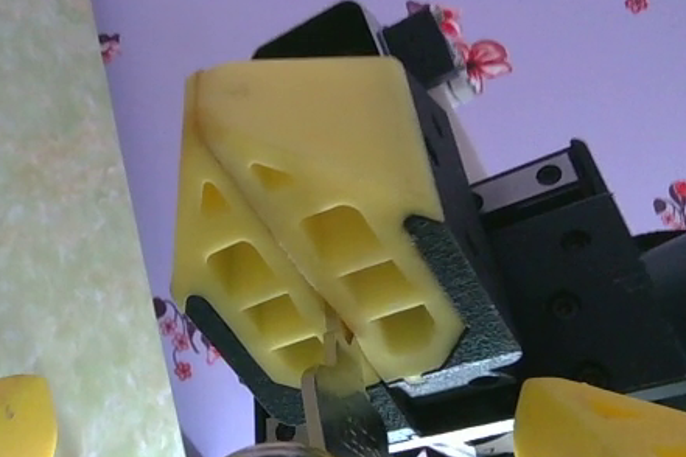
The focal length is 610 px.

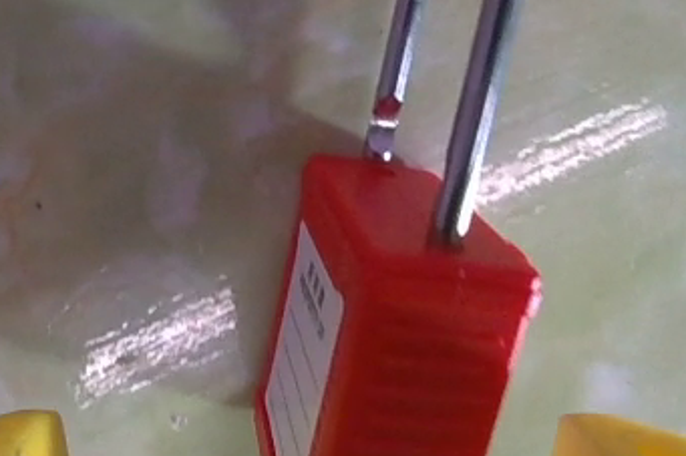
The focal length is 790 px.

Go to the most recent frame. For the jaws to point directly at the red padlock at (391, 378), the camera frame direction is up.
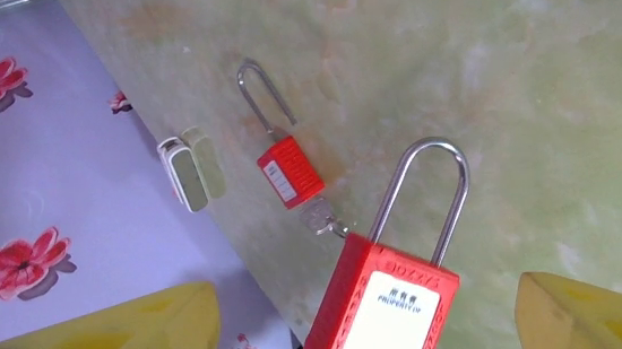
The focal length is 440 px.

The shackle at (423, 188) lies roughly six inches from the fingertips.
